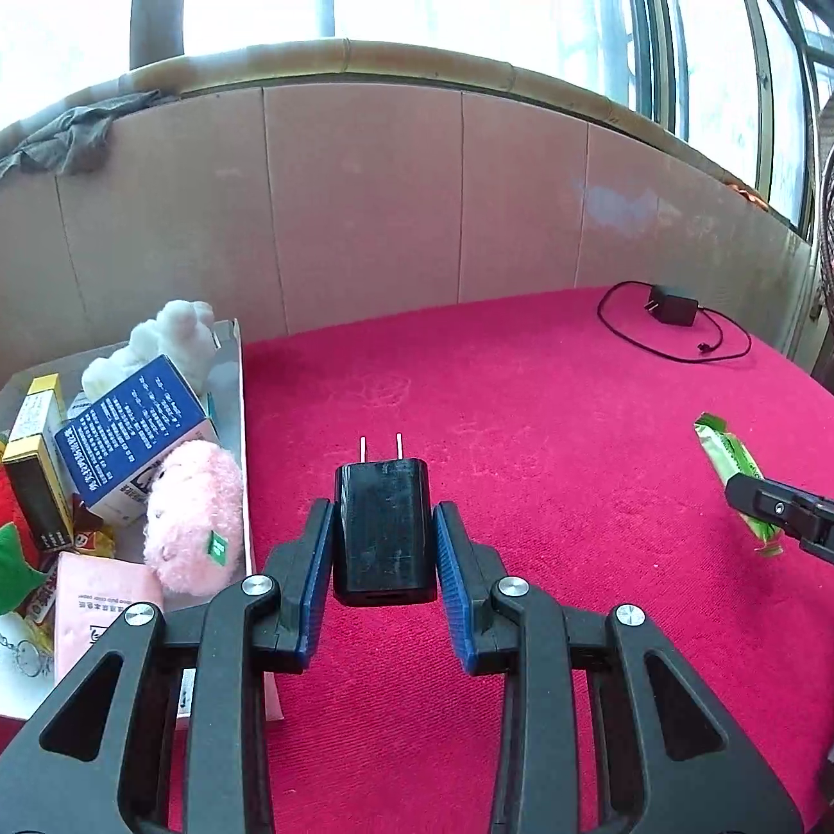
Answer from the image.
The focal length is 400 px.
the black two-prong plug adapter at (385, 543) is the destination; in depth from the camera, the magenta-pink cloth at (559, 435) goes closer
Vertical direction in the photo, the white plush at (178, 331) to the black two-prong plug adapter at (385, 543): down.
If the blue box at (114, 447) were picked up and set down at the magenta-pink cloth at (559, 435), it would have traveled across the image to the right.
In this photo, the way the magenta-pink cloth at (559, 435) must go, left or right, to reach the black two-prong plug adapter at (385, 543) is left.
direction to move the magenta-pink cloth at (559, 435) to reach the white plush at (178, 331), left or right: left
